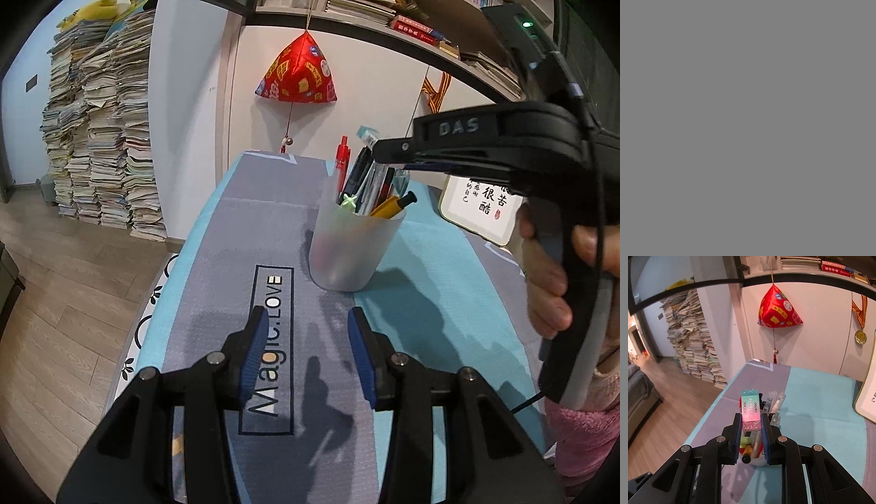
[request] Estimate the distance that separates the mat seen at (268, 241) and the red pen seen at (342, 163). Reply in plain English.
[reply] Taking depth into account, the mat seen at (268, 241) and the red pen seen at (342, 163) are 123 mm apart.
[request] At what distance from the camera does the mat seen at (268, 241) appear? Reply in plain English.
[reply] From where the picture was taken, the mat seen at (268, 241) is about 271 mm away.
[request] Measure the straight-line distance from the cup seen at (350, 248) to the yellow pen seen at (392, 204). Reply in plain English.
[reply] As the crow flies, the cup seen at (350, 248) to the yellow pen seen at (392, 204) is 50 mm.
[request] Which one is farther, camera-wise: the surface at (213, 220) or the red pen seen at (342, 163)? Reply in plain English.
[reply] Looking at the surface at (213, 220) and the red pen seen at (342, 163), the one further back is the surface at (213, 220).
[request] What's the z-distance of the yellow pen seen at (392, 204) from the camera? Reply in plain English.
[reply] The z-distance from the camera to the yellow pen seen at (392, 204) is 174 mm.
